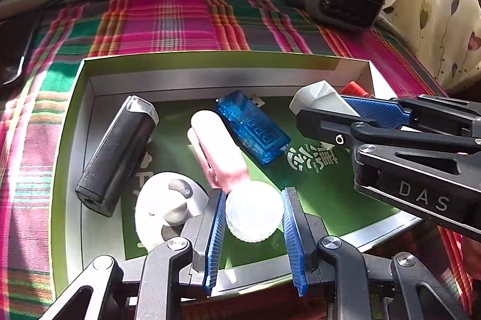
<question>The green-lined shallow box at (183,83) remains still. In the picture, must the pink clip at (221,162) travel down or up to get to it?
[a] up [b] down</question>
<answer>a</answer>
<question>What should the robot do to move the green-lined shallow box at (183,83) to where the blue USB meter at (251,125) is? Give the distances along the camera's left/right, up/down and forward/back.
[a] right: 5.0 centimeters, then up: 3.1 centimeters, then back: 1.8 centimeters [b] left: 5.0 centimeters, then up: 3.1 centimeters, then back: 1.8 centimeters [c] right: 5.0 centimeters, then down: 3.1 centimeters, then back: 1.8 centimeters [d] left: 5.0 centimeters, then down: 3.1 centimeters, then back: 1.8 centimeters</question>
<answer>c</answer>
